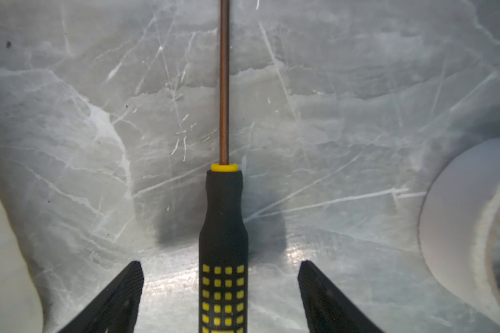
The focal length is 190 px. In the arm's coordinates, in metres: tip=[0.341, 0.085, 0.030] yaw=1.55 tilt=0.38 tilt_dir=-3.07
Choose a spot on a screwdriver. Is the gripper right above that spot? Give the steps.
Screwdriver: pixel (223, 240)
Going straight down, the gripper lands at: (223, 271)
Error right in the image ≈ 0.001 m
Error up in the image ≈ 0.017 m
Image right, in the arm's axes = (cos(yaw), sin(yaw)) = (cos(1.55), sin(1.55)) = (0.021, 1.000)
Image up, in the arm's axes = (-sin(yaw), cos(yaw)) = (-1.000, 0.021)
Move = error right × image right + error up × image up = 0.001 × (0.021, 1.000) + 0.017 × (-1.000, 0.021) = (-0.017, 0.001) m
Goal = tip + move = (0.341, 0.085) + (-0.017, 0.001) = (0.324, 0.086) m
Distance to move = √((-0.017)² + 0.001²) = 0.017 m
Lined up (within 0.02 m)? 0.017 < 0.02, so yes
